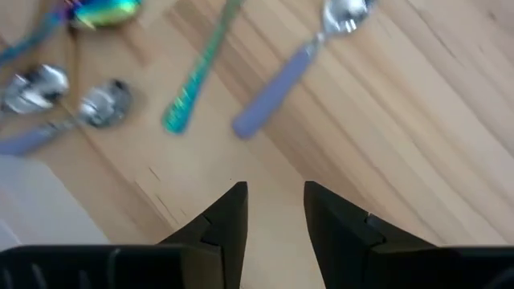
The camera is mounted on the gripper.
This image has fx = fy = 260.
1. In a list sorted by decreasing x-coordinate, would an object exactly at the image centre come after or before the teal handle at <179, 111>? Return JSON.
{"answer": "before"}
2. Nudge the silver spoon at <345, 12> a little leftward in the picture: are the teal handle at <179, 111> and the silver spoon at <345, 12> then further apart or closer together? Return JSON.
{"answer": "closer together"}
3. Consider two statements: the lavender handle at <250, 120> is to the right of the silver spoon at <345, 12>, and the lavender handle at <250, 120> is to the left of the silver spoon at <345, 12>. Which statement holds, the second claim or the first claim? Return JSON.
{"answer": "the second claim"}
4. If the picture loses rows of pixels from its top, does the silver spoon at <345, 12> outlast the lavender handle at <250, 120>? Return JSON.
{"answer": "no"}
